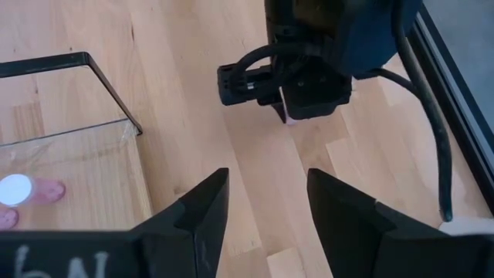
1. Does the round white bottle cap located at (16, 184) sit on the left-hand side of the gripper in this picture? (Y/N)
Y
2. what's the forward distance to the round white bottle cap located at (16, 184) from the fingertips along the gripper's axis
Estimated 0.096m.
